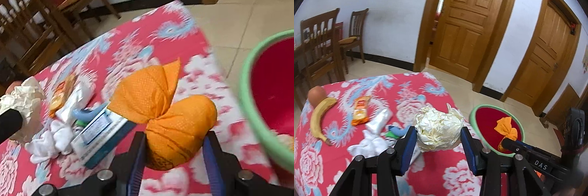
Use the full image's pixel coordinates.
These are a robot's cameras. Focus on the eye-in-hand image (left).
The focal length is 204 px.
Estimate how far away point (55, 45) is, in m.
1.156
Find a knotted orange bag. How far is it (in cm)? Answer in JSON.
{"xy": [173, 120], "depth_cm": 10.9}
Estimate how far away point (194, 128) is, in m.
0.108
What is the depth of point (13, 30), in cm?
87.6
